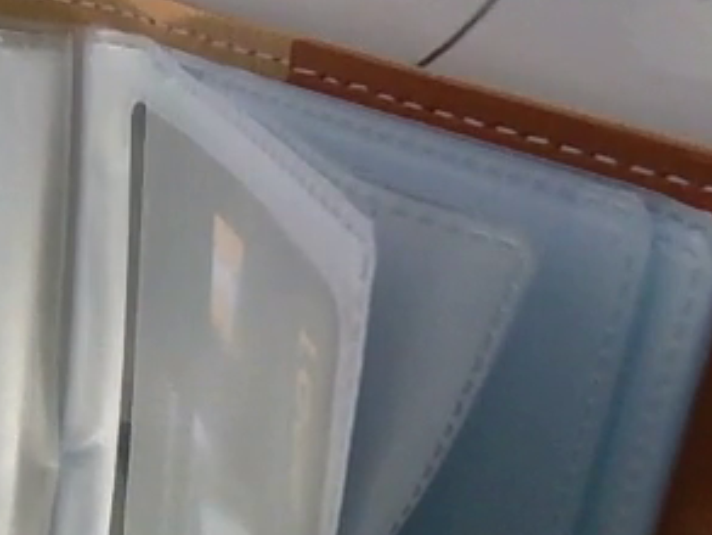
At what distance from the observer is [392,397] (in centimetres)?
8.9

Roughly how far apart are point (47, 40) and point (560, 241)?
0.056 meters

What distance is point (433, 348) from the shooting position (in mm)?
88

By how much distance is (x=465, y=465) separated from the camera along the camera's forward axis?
0.091 m

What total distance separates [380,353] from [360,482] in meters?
0.012

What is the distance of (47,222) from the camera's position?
109 millimetres

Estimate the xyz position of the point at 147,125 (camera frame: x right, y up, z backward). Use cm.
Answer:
(-2.1, 1.4, -10.5)

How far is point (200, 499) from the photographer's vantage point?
107 millimetres

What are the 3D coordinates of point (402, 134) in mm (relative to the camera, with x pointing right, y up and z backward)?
(4, 11, -92)

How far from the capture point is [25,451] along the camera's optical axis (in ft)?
0.386

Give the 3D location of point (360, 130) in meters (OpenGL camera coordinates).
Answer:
(0.000, 0.012, -0.093)

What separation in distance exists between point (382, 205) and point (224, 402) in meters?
0.027

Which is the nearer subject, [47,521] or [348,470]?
[348,470]

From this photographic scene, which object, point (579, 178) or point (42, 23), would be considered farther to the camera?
point (42, 23)

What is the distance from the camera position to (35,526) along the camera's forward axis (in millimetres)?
123

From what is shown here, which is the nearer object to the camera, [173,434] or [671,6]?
[671,6]

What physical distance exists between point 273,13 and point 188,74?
11mm

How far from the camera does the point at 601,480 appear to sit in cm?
8.6

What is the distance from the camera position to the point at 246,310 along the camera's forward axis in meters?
0.096

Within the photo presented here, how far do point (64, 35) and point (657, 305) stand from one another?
0.065m

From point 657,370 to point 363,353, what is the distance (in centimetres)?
2.4
